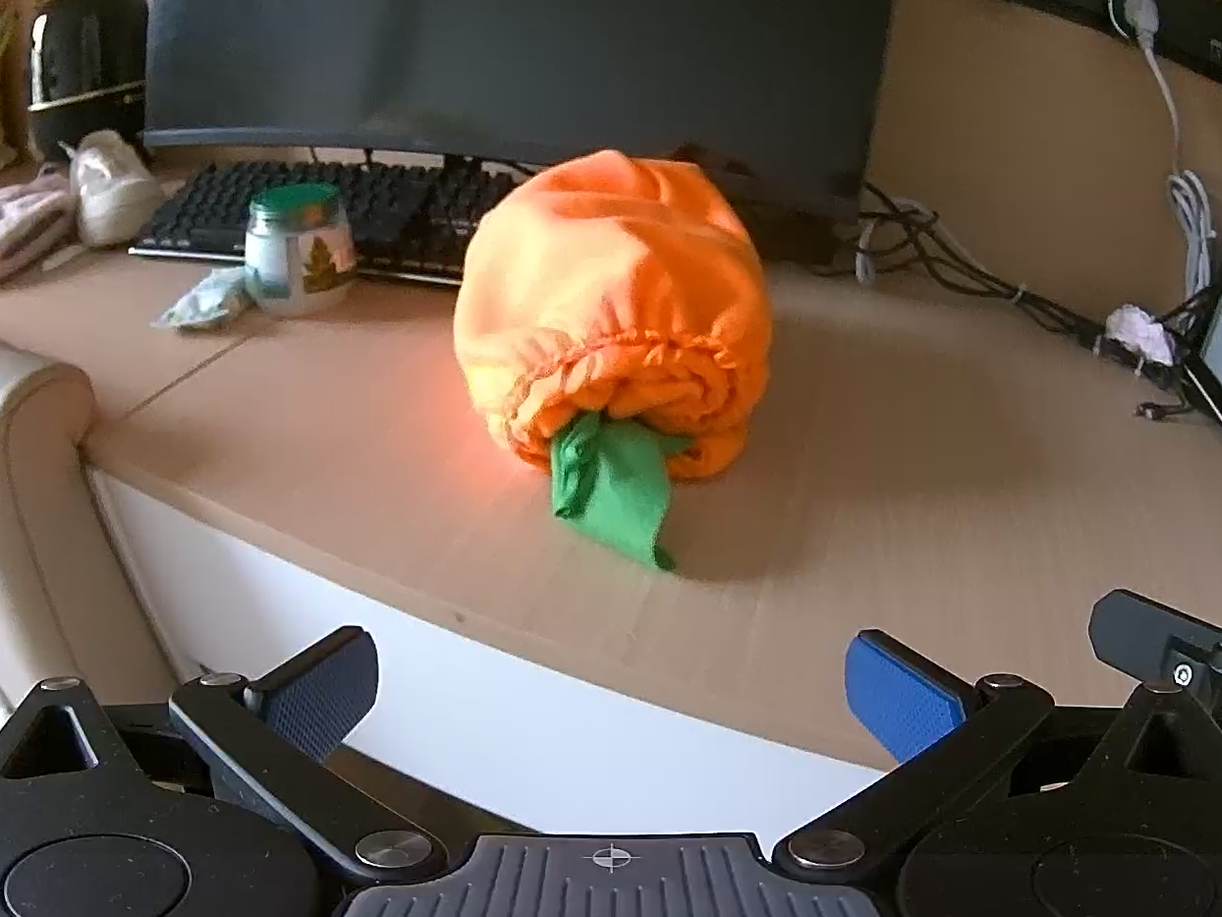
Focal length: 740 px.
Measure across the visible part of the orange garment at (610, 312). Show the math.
Real size ~ 15.8 cm
Endpoints: (458, 301), (771, 324)
Size in pixels = sqrt((771 - 458)**2 + (324 - 301)**2) = 314 px
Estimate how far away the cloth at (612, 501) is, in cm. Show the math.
Real size ~ 5.6 cm
Endpoints: (608, 545), (622, 421)
Size in pixels = sqrt((622 - 608)**2 + (545 - 421)**2) = 125 px
Distance from the camera = focal length * real size / size in pixels = 740 * 5.6 / 125 = 33.2 cm
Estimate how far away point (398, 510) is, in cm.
32.8
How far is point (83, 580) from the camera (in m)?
0.350
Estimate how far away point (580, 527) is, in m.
0.319
